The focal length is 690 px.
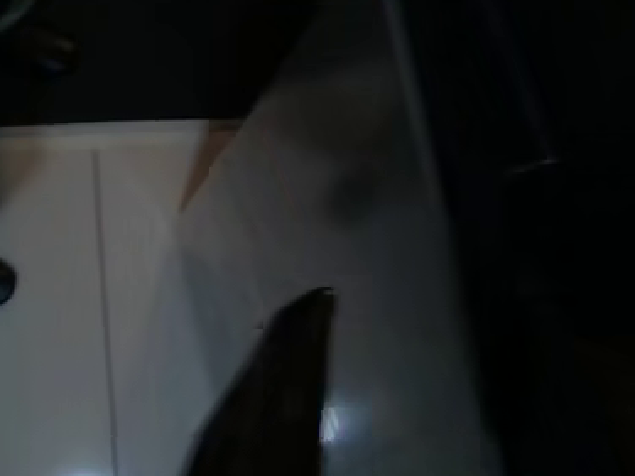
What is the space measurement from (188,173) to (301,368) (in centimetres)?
90.4

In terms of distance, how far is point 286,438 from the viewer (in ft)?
0.257

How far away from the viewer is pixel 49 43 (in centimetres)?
89.8

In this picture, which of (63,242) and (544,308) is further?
(63,242)

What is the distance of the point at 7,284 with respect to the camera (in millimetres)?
891

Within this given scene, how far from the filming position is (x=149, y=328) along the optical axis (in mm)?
934

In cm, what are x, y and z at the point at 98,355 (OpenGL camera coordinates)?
(-27.9, -14.9, -91.6)

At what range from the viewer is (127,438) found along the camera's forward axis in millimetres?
917

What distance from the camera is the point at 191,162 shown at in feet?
3.181

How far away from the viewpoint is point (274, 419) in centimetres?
8.0

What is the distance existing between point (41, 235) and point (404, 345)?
85.3cm

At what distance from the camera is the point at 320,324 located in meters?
0.096

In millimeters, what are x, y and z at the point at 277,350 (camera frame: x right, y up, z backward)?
(-5, -14, -91)

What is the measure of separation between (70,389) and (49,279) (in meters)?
0.141

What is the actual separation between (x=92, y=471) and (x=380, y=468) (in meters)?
0.847

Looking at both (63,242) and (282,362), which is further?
(63,242)

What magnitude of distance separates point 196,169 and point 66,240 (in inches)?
7.57

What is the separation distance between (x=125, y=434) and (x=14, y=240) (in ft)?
0.936

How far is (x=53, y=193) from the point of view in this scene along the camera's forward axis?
3.004 feet

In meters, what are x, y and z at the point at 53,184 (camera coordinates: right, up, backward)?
(-0.343, 0.071, -0.916)
